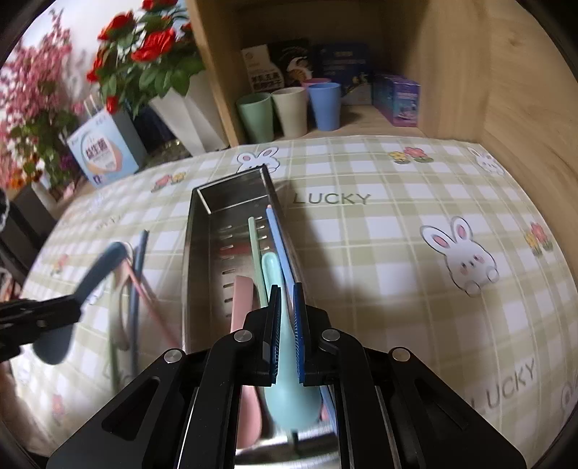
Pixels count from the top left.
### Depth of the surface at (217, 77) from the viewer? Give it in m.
0.296 m

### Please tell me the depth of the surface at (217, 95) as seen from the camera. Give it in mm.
322 mm

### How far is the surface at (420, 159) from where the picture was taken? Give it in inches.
11.5 in

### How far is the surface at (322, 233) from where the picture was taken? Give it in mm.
226 mm

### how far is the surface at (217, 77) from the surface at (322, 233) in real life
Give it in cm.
32.1 cm

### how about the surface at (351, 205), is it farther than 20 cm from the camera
yes

